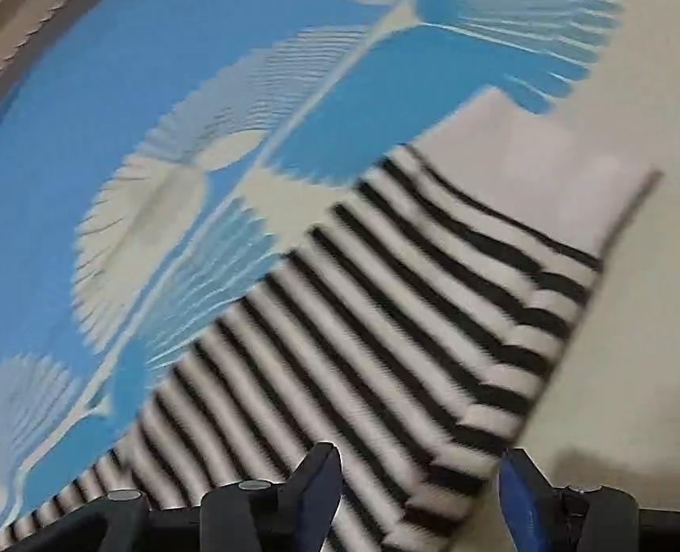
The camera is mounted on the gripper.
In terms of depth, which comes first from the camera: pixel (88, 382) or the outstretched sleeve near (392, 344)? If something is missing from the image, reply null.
the outstretched sleeve near (392, 344)

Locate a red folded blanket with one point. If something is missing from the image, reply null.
null

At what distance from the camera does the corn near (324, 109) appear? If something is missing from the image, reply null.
null

